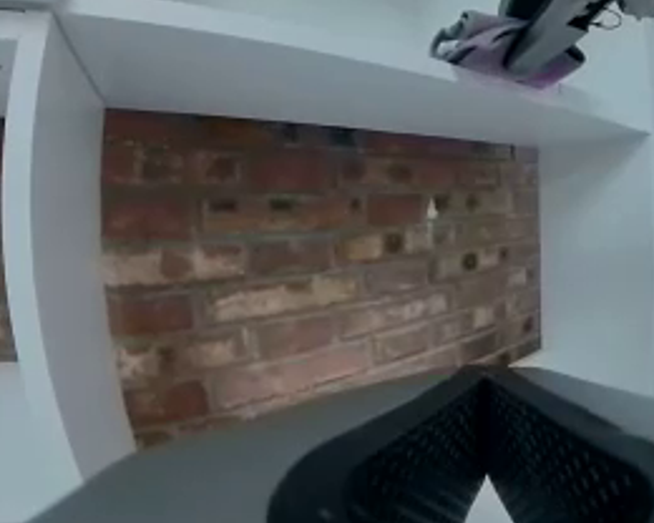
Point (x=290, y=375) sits 23.9in from the camera.
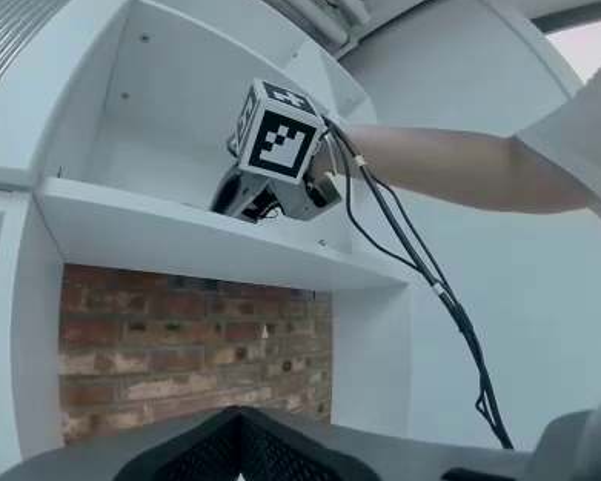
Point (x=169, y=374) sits 15.0in from the camera.
